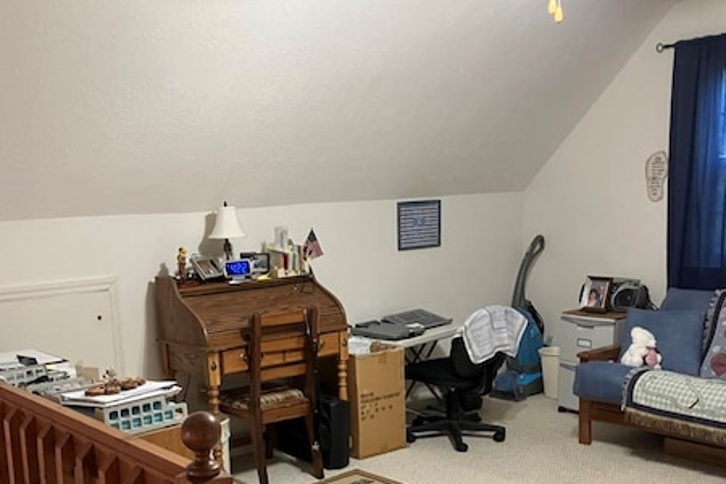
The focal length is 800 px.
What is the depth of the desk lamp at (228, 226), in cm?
407.0
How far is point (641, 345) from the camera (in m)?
4.531
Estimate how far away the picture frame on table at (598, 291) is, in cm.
528.5
